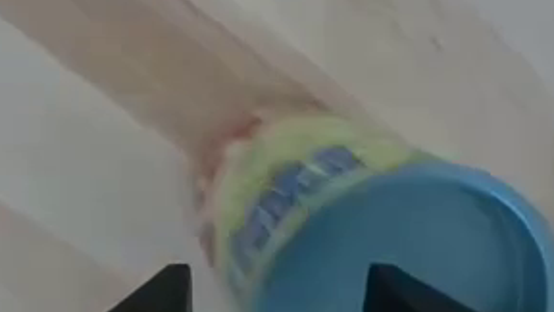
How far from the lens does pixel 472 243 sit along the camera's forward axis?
0.125 meters

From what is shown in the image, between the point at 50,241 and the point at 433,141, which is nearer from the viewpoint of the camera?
the point at 50,241

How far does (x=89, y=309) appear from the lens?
18.9cm

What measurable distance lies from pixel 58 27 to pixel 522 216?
126mm

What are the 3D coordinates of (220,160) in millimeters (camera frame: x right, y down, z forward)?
(-18, 2, 187)

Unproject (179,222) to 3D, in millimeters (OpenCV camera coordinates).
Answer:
(-31, 21, 192)

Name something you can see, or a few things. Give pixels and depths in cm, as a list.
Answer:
- yellow-labelled can (339, 264): 11.7 cm

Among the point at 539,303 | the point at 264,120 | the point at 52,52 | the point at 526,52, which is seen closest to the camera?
the point at 539,303

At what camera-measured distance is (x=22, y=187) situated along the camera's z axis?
175mm

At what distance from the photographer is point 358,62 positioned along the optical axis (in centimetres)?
19.8

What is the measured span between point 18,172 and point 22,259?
0.027 m

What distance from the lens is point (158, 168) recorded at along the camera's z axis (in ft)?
0.610

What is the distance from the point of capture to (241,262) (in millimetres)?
117

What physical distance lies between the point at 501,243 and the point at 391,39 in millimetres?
91

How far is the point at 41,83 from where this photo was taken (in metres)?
0.170

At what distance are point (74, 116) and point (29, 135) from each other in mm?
14

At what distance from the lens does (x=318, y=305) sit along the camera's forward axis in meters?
0.115

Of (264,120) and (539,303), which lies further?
(264,120)
